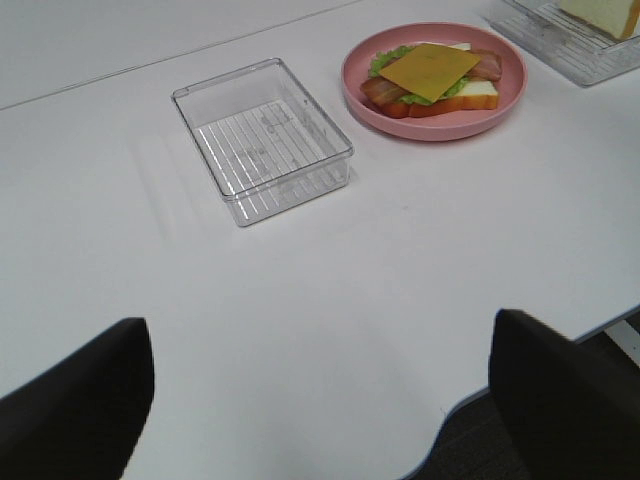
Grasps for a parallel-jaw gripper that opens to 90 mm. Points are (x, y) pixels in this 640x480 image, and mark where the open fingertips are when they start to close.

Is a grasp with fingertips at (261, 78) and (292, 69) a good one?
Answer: No

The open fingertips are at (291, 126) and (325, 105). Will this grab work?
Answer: Yes

